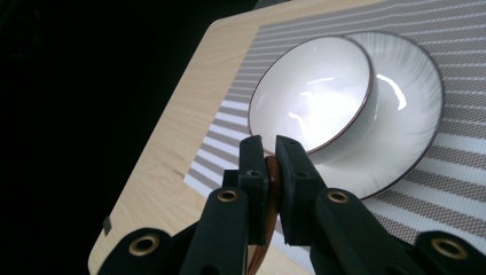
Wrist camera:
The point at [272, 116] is 6 centimetres above the tabletop.
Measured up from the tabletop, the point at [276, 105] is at 6 centimetres.
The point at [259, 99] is 7 centimetres above the tabletop.
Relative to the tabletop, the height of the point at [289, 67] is 7 centimetres.
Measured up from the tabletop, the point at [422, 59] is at 3 centimetres.
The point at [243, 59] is 0 centimetres above the tabletop.
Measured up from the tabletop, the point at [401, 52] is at 2 centimetres.
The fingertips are 15 centimetres off the tabletop.
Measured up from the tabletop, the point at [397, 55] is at 2 centimetres.
